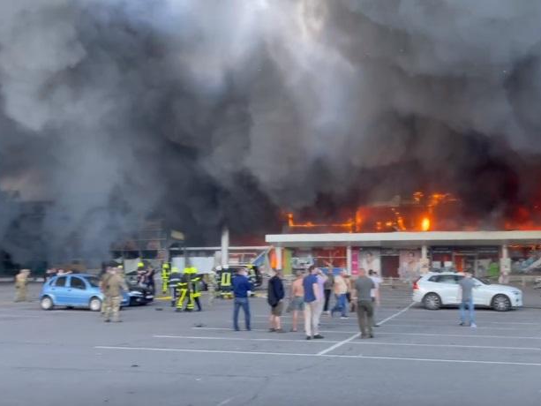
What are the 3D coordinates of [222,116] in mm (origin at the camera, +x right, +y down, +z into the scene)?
(-2229, -4078, 33281)

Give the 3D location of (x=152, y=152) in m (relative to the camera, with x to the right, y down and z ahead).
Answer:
(-5.99, -2.58, 36.19)

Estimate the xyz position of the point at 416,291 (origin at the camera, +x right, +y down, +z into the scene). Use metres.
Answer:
(4.63, 2.82, 22.25)

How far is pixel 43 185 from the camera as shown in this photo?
1626 inches

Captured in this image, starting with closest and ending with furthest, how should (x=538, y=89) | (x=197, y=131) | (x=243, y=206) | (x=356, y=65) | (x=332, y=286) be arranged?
(x=332, y=286), (x=538, y=89), (x=356, y=65), (x=197, y=131), (x=243, y=206)

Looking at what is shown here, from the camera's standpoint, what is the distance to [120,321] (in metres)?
18.1

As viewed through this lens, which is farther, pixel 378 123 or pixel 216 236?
pixel 216 236

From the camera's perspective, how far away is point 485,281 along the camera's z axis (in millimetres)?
22736

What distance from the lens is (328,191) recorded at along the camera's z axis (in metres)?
38.5

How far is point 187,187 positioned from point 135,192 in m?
4.05

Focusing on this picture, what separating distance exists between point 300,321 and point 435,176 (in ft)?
69.2

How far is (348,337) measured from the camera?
45.8ft

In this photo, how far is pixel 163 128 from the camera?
115ft

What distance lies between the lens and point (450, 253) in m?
36.4

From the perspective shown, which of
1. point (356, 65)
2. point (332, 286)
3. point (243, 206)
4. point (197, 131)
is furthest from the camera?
point (243, 206)

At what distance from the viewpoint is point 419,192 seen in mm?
38695

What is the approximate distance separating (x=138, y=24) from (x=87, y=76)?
3.87 m

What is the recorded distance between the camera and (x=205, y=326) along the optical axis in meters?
16.6

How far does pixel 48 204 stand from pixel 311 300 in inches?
1211

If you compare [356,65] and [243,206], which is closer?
[356,65]

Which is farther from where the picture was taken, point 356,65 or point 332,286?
point 356,65

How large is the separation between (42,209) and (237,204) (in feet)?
38.2

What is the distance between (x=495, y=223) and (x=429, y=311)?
1673 cm
